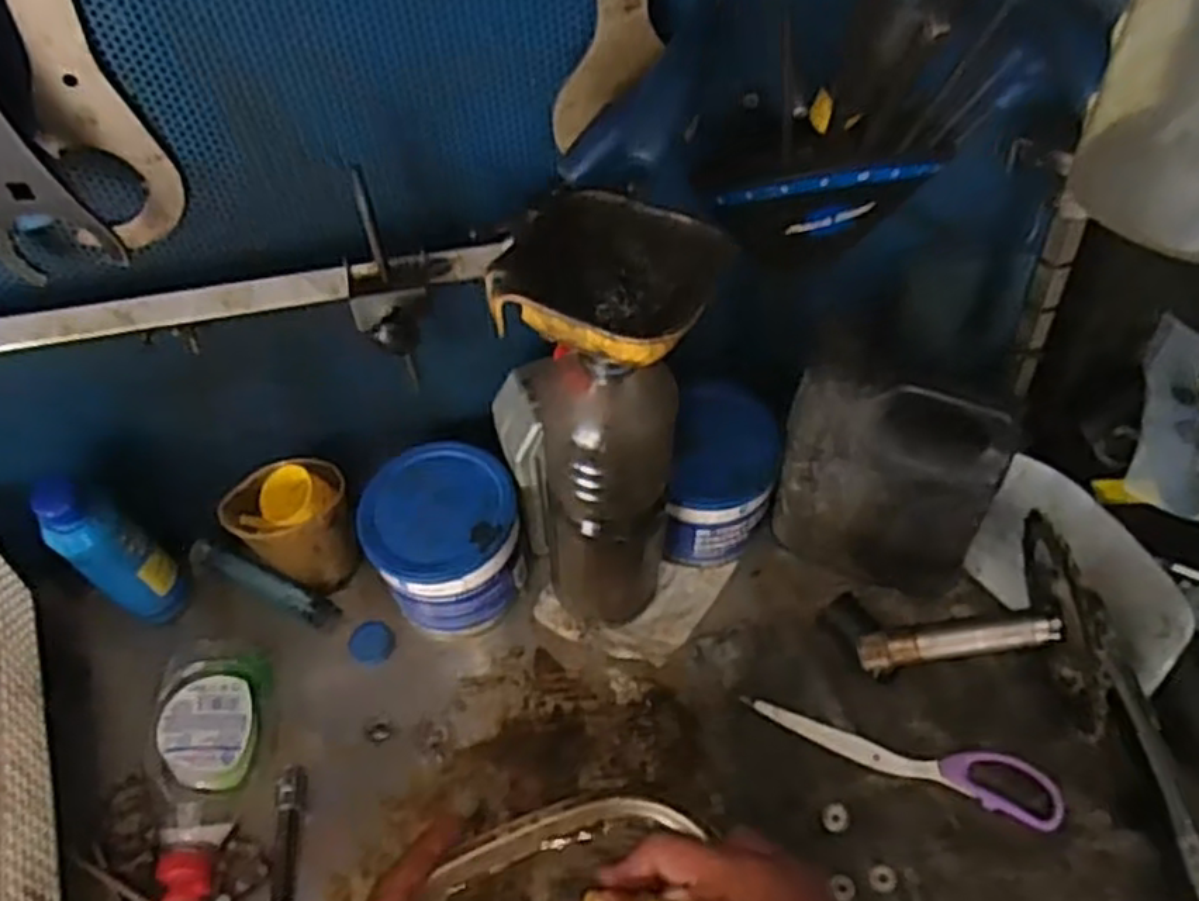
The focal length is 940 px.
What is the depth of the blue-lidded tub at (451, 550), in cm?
65.3
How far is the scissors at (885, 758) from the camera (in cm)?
59.5
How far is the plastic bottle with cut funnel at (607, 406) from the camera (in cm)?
54.9
